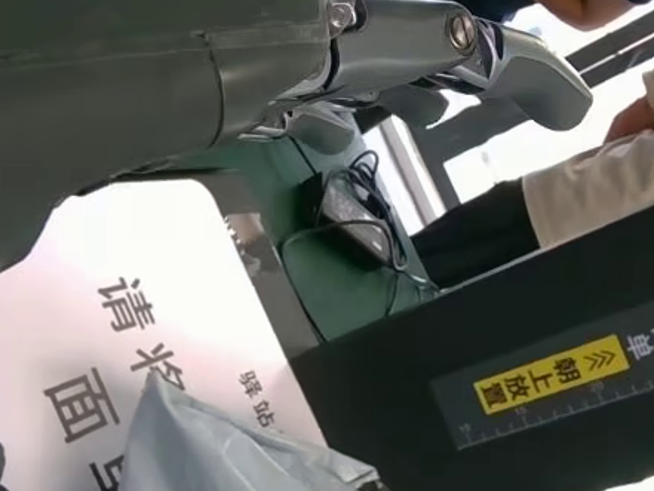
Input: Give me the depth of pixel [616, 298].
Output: 33.2 cm
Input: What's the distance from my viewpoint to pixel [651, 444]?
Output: 32.9 cm
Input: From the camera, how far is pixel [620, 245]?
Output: 32.8 cm
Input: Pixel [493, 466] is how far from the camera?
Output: 37.6 cm
